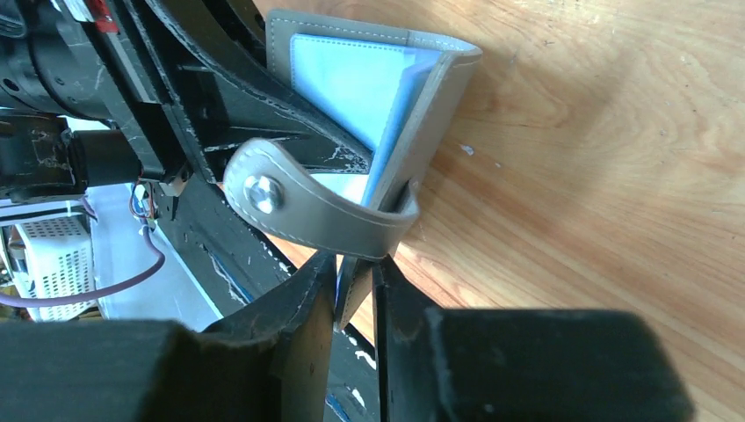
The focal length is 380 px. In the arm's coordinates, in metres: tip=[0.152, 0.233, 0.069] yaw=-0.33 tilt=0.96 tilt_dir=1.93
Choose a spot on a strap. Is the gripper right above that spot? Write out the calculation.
Strap: at (285, 204)
Going straight down, the gripper lands at: (432, 228)
Error right in the image ≈ 0.023 m (measured in the arm's xy plane; from this camera angle, the point appears left of the landing spot)
Error up in the image ≈ 0.029 m
Image right, in the arm's axes = (cos(yaw), sin(yaw)) = (cos(-0.33), sin(-0.33)) = (0.946, -0.324)
Image up, in the arm's axes = (-sin(yaw), cos(yaw)) = (0.324, 0.946)
Move = error right × image right + error up × image up = 0.023 × (0.946, -0.324) + 0.029 × (0.324, 0.946) = (0.031, 0.020) m
Target = tip + move = (0.152, 0.233) + (0.031, 0.020) = (0.183, 0.253) m
Distance to move = √(0.031² + 0.020²) = 0.037 m
Lined up (within 0.02 m)? 0.037 ≥ 0.02, so no
